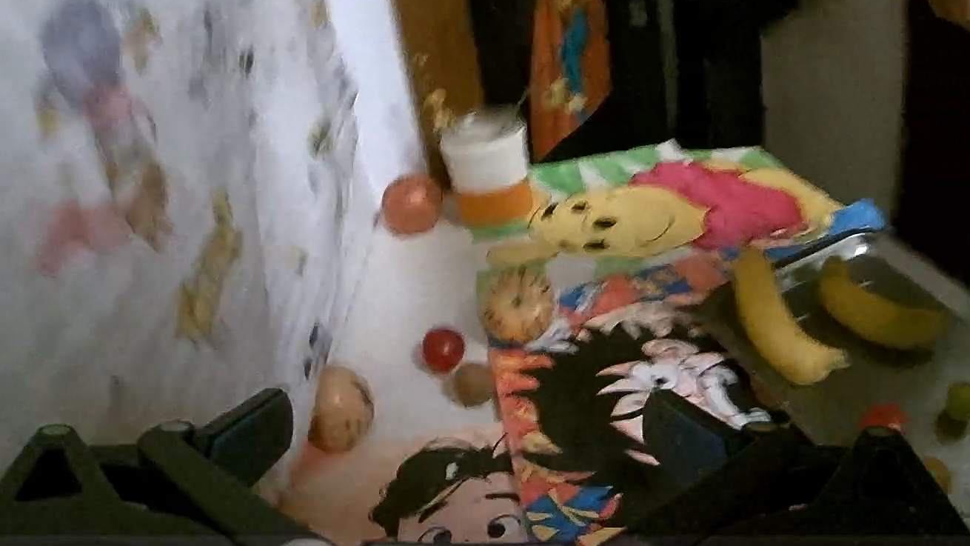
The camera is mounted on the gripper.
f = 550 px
Operator: In a y-up frame laid over the photo, is the y component of the offset vector from the reddish apple near column 413, row 205 toward the small red fruit near column 442, row 350 positive or negative?
Robot: negative
Operator: Which side of the patterned cloth near column 92, row 80 do I nudge, right or left, so it ends up closer to the middle of the image?
Robot: left
Operator: Consider two claims. First: the small red fruit near column 442, row 350 is farther from the lens than the reddish apple near column 413, row 205. Second: the reddish apple near column 413, row 205 is farther from the lens than the small red fruit near column 442, row 350. Which one is correct, the first claim or the second claim?
Robot: the second claim
Operator: If detections are sorted by top-left-origin y in descending order, which comes first, the peach-coloured fruit near column 340, row 406 or the reddish apple near column 413, row 205?
Robot: the peach-coloured fruit
Operator: Subtracting the camera distance of the small red fruit near column 442, row 350 from that of the reddish apple near column 413, row 205, is the result negative or positive?
Robot: positive
